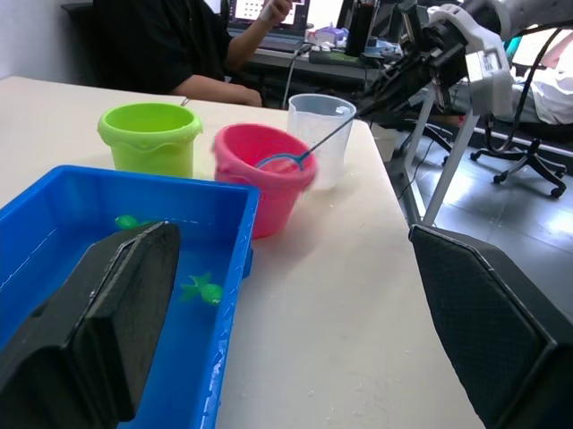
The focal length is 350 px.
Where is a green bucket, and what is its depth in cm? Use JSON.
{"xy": [149, 136], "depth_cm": 35.2}
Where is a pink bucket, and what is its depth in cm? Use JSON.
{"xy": [242, 145], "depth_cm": 39.7}
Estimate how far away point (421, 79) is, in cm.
32.5
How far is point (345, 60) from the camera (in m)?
1.23
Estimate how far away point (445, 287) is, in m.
0.08
